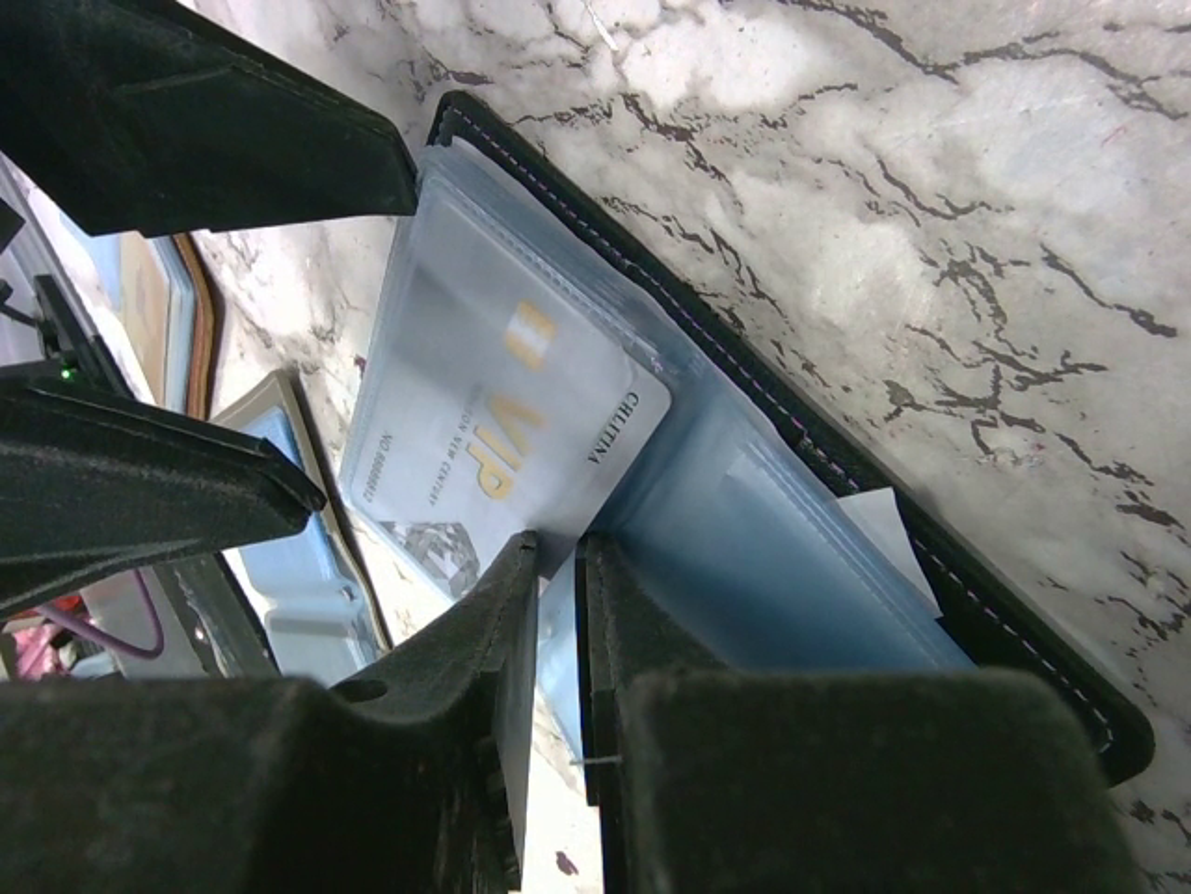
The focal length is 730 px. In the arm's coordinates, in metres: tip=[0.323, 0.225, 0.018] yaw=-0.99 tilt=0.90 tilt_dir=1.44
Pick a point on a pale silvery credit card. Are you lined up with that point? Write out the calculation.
Pale silvery credit card: pixel (510, 418)
Going straight down, the gripper lands at: (572, 547)
Gap right in the picture ~ -0.005 m
Gap up in the picture ~ 0.029 m
Picture right, in the arm's axes = (cos(yaw), sin(yaw)) = (cos(-0.99), sin(-0.99)) = (0.549, -0.836)
Picture up, in the arm's axes = (-sin(yaw), cos(yaw)) = (0.836, 0.549)
Move = gap right * picture right + gap up * picture up = -0.005 * (0.549, -0.836) + 0.029 * (0.836, 0.549) = (0.021, 0.020) m
New position = tip + move = (0.323, 0.225) + (0.021, 0.020) = (0.344, 0.245) m
Length of the move = sqrt(0.021**2 + 0.020**2) = 0.029 m
Lined up (within 0.02 m)? 0.029 >= 0.02, so no
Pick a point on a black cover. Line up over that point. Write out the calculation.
Black cover: pixel (994, 624)
Going straight down, the gripper lands at: (572, 547)
Gap right in the picture ~ 0.078 m
Gap up in the picture ~ 0.012 m (as if seen from straight overhead; perspective puts the point's pixel below the landing spot)
Picture right, in the arm's axes = (cos(yaw), sin(yaw)) = (cos(-0.99), sin(-0.99)) = (0.549, -0.836)
Picture up, in the arm's axes = (-sin(yaw), cos(yaw)) = (0.836, 0.549)
Move = gap right * picture right + gap up * picture up = 0.078 * (0.549, -0.836) + 0.012 * (0.836, 0.549) = (0.053, -0.059) m
New position = tip + move = (0.323, 0.225) + (0.053, -0.059) = (0.376, 0.166) m
Length of the move = sqrt(0.053**2 + (-0.059)**2) = 0.079 m
Lined up before moving (within 0.02 m)? 0.079 >= 0.02, so no
